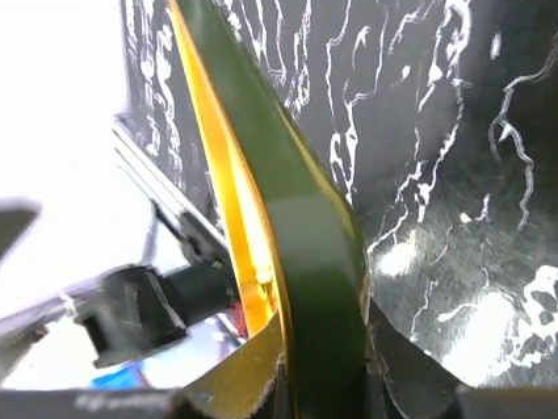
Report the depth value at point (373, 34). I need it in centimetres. 30.1 cm
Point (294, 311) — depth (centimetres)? 9.5 cm
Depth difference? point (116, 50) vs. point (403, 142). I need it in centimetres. 33.8 cm
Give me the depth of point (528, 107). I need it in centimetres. 23.4 cm
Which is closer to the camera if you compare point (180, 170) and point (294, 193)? point (294, 193)
